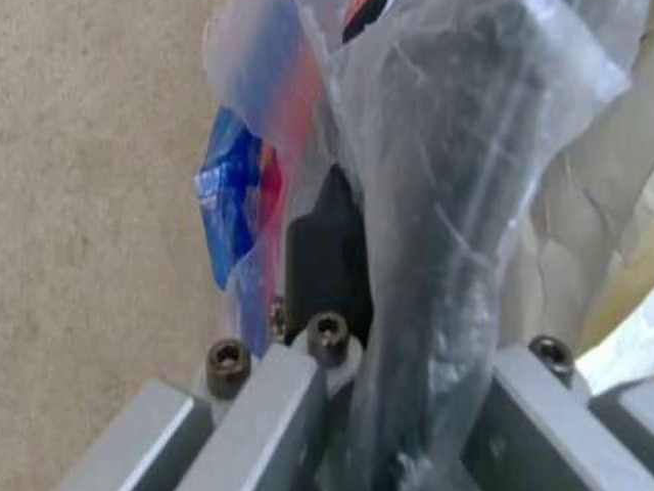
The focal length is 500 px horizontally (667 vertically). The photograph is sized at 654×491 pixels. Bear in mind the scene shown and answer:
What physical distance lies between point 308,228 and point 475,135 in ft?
0.161

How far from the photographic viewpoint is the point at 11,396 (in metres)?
0.362

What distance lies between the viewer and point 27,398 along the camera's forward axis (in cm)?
36.4

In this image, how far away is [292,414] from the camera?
8.2 cm

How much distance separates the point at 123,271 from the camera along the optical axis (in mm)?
384

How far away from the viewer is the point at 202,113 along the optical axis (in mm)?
403

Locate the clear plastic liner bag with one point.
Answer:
(448, 106)

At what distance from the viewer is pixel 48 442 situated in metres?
0.366

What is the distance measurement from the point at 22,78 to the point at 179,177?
5.24 inches

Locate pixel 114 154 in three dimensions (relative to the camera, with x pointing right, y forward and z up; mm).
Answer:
(-168, 386, 54)

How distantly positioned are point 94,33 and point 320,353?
14.54 inches

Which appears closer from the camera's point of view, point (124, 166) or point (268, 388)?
point (268, 388)

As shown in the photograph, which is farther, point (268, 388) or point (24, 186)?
point (24, 186)

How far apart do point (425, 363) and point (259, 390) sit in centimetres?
2.8

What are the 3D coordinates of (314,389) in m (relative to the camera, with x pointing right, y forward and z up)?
(-0.002, 0.090, -0.019)

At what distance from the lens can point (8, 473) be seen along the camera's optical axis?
1.178ft

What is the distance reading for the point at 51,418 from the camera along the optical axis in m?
0.368
